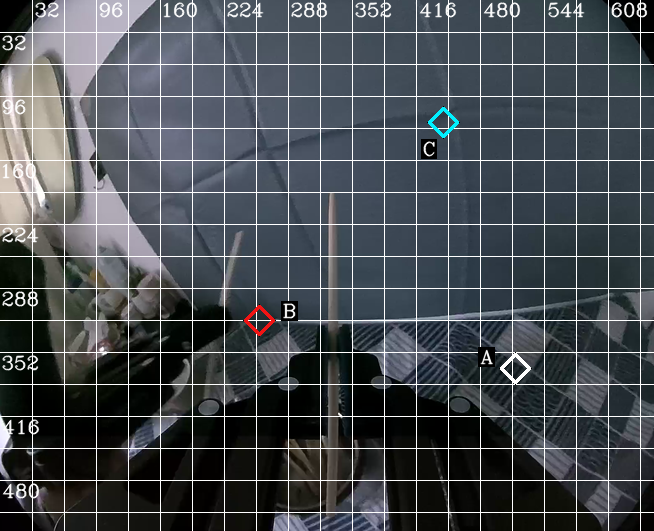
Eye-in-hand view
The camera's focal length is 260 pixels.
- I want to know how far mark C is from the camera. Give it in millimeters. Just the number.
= 205
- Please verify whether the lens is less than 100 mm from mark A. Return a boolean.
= False
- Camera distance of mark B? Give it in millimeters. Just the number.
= 523
